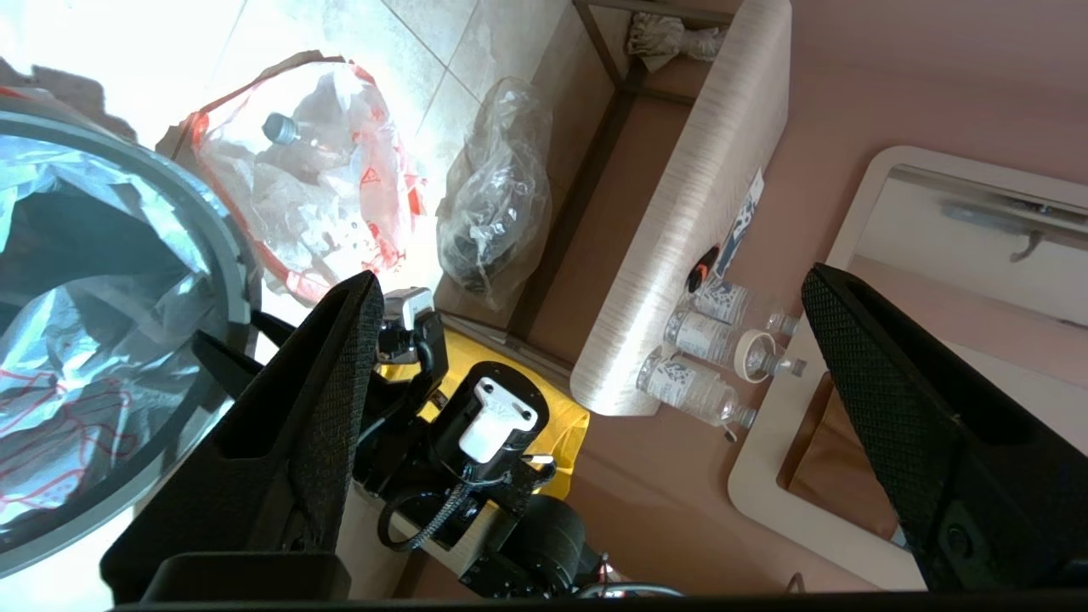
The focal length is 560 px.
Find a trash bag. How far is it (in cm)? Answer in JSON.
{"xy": [496, 211], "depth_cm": 86.2}
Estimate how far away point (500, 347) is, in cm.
94.2
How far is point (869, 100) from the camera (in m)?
1.032
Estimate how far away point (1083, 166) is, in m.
0.897
